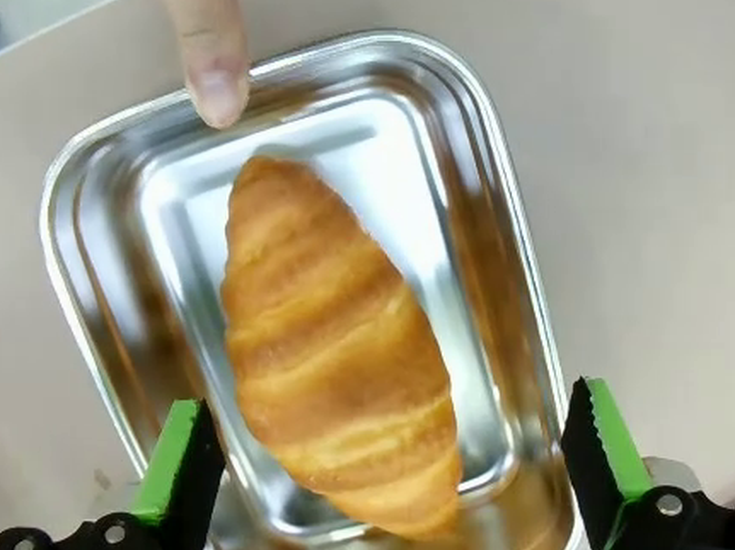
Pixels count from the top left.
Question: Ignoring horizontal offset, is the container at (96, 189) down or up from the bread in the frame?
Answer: up

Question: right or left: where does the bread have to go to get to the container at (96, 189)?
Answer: left

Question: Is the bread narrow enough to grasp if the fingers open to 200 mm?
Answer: yep

